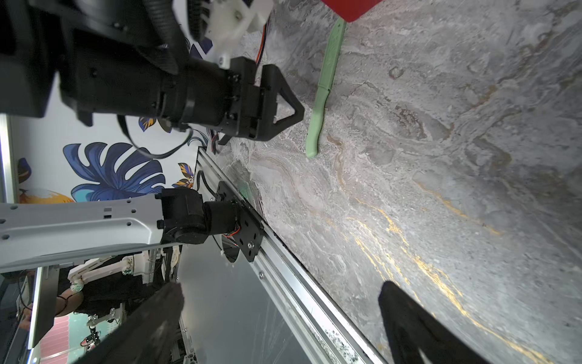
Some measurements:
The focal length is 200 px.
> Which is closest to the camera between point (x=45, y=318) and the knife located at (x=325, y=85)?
The knife located at (x=325, y=85).
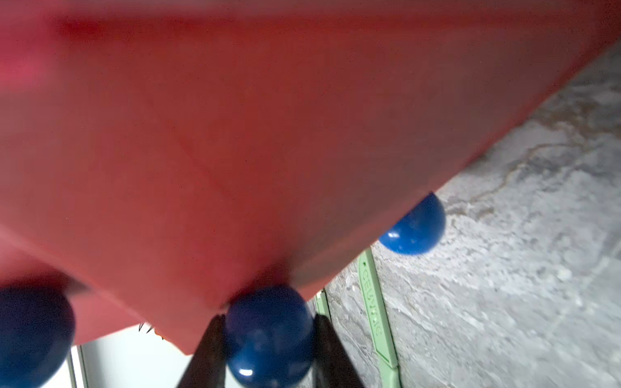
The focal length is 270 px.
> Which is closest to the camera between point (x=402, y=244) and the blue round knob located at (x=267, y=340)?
The blue round knob located at (x=267, y=340).
